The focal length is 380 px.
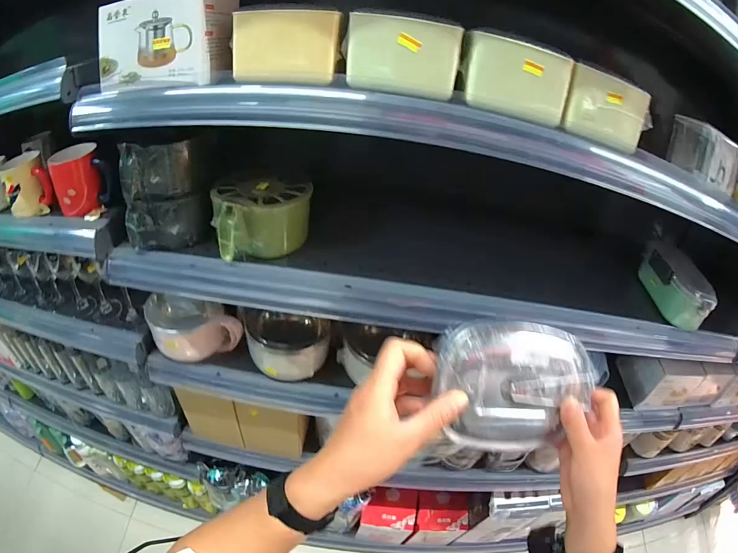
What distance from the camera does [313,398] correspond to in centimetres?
61.5

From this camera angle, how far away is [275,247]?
0.495 metres

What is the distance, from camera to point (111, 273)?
1.579 ft

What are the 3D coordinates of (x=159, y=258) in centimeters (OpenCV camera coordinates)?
(-29.6, -2.8, 47.8)

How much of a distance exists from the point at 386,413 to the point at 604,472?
22.4cm

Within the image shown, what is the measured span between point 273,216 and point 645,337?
0.621 m

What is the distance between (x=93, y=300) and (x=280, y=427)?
494mm

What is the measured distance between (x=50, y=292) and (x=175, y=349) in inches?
15.56

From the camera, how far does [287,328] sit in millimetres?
642

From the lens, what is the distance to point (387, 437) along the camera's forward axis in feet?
0.904

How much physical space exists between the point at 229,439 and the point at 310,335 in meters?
0.376

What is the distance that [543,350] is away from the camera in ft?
1.030

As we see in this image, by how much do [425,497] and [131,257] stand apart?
1.129 meters

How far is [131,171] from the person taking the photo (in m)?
0.405

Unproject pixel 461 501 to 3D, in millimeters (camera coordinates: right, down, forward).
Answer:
(326, 753, 1083)

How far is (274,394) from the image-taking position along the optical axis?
2.038 feet

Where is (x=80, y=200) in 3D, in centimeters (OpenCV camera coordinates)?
(-44.8, -12.6, 45.6)

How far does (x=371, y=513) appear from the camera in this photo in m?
1.055
